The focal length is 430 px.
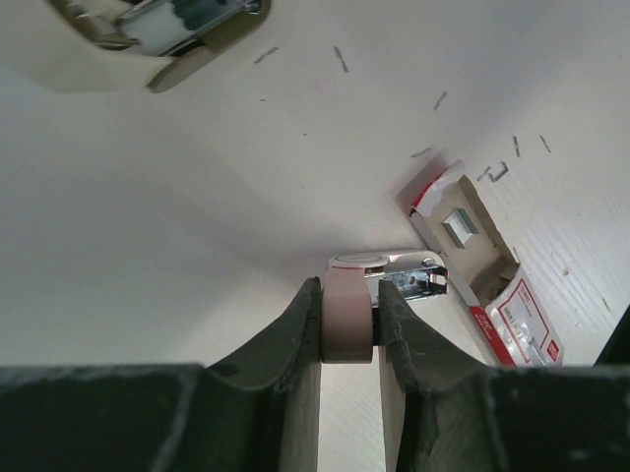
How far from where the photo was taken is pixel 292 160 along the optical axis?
18.9cm

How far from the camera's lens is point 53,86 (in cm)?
10.3

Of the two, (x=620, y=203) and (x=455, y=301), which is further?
(x=620, y=203)

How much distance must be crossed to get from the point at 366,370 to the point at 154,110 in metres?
0.148

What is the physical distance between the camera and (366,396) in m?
0.208

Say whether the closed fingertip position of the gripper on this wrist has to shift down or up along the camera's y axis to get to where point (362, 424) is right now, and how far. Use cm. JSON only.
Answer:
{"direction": "down", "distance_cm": 7.5}

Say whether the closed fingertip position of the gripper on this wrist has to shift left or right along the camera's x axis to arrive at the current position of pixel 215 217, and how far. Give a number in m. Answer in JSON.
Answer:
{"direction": "left", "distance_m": 0.053}

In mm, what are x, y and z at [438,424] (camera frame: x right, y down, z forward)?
(13, 20, 44)

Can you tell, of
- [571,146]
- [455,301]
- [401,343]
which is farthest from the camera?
[571,146]

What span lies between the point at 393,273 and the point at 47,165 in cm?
14.1

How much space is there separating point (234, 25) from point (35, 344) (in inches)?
5.41

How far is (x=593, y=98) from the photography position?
25.9cm

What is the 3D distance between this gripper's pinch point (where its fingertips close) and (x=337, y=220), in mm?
56

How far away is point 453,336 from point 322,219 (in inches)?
3.95

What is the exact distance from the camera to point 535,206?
244 millimetres

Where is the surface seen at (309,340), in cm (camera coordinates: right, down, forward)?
(-0.1, 2.3, 9.3)

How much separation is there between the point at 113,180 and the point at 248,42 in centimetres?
7.7

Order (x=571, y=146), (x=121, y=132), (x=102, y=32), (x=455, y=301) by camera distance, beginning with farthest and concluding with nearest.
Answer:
(x=571, y=146)
(x=455, y=301)
(x=121, y=132)
(x=102, y=32)

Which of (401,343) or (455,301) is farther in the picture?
(455,301)

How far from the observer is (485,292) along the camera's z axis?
0.228 m

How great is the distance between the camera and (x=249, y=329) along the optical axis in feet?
0.609

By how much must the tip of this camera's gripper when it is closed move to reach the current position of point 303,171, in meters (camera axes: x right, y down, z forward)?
(-0.018, -0.047, 0.042)

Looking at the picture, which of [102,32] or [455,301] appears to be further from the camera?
[455,301]

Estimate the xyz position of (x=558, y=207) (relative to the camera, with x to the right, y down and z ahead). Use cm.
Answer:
(15.3, -1.8, 25.1)

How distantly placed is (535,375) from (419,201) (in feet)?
0.580

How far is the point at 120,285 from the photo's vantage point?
6.58 inches

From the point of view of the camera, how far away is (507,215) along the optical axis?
23.6cm
